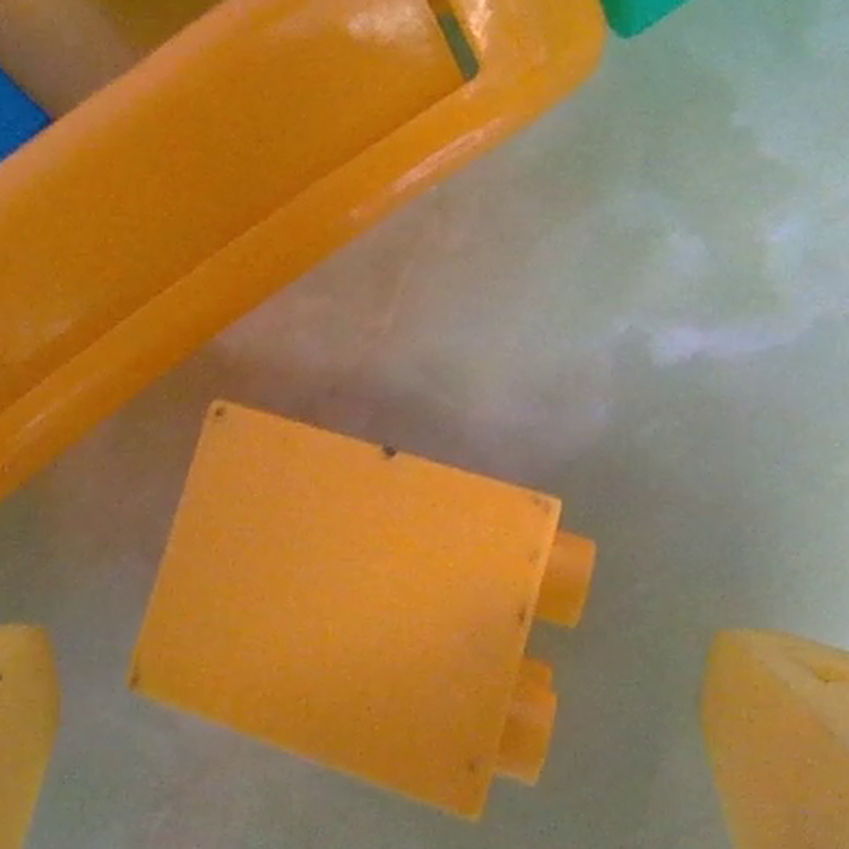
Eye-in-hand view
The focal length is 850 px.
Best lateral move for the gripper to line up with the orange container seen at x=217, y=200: left.
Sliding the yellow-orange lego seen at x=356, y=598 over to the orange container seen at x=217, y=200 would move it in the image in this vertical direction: up.
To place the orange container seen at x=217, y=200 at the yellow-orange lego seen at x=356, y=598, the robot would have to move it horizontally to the right in the image.
